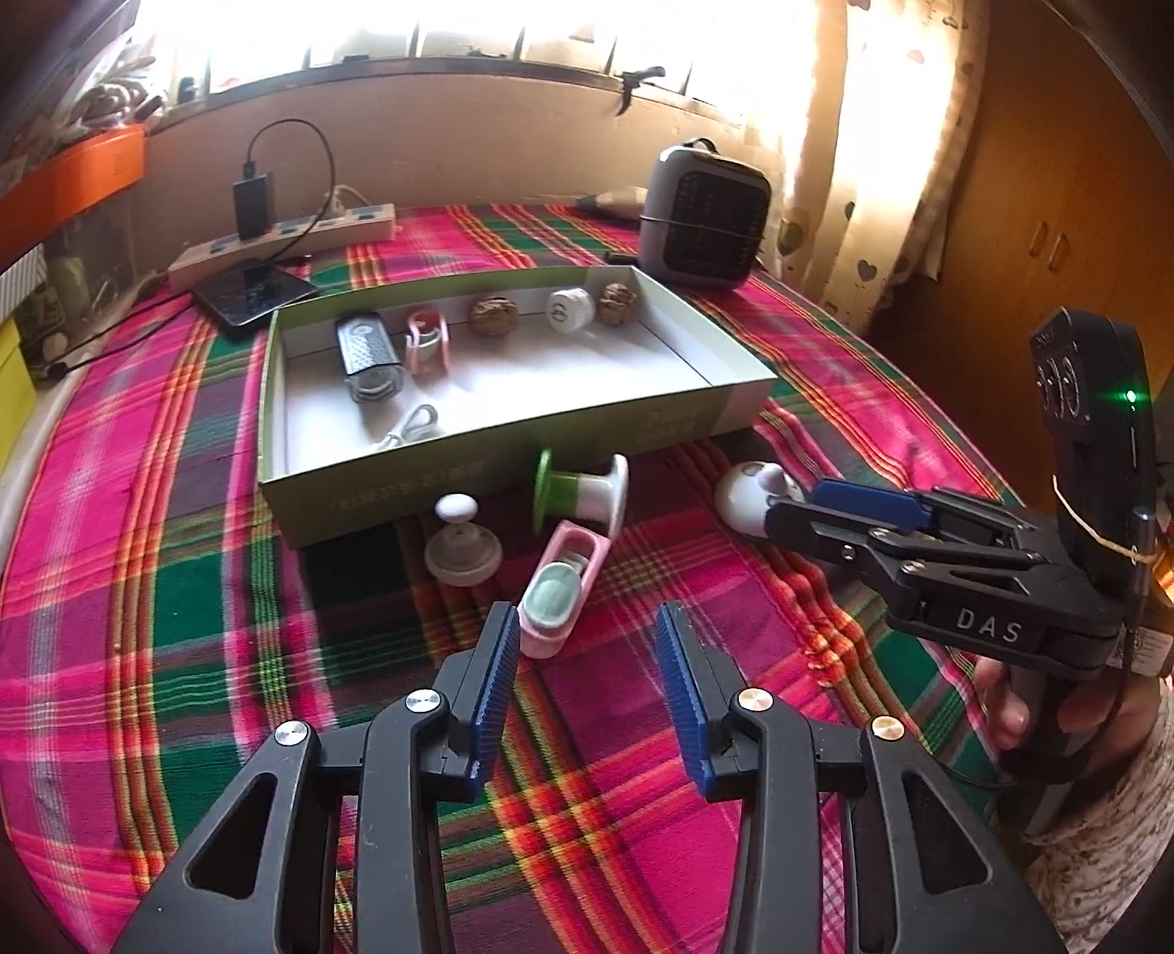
> In the horizontal range covered by the dark ribbed gadget and the white cap seen at (571, 309), is the dark ribbed gadget at the right or left end?
left
> Which way should the dark ribbed gadget slide to get farther from the centre of the photo, right or left?
left
